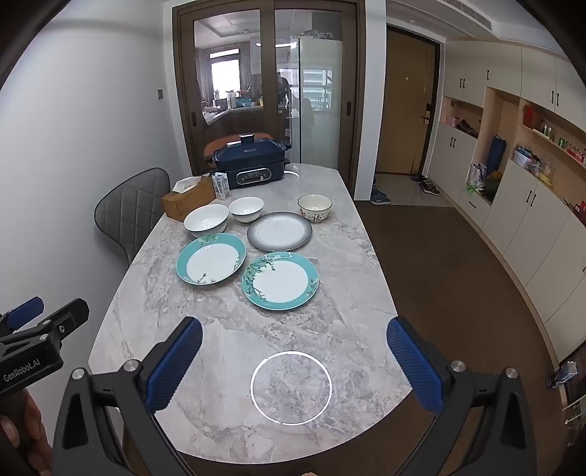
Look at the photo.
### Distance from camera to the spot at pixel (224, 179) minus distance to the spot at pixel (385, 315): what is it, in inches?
about 15.4 in

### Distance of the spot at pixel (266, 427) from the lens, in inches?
about 13.4 in

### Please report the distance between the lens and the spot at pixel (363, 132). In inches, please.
about 77.4 in

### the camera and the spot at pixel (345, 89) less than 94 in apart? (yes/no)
yes

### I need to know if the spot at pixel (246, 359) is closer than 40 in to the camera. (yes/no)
yes

